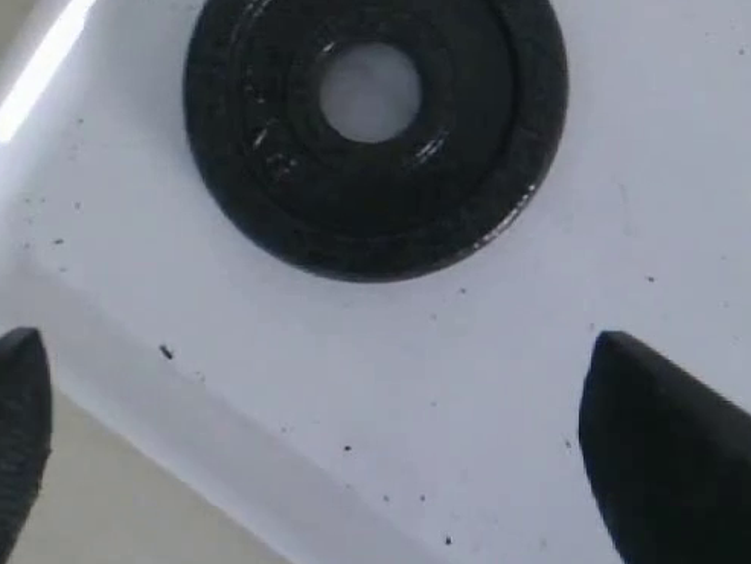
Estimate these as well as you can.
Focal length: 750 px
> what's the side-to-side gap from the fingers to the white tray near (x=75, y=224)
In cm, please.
Left by 6.6 cm.
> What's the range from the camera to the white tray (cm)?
About 20.2 cm.
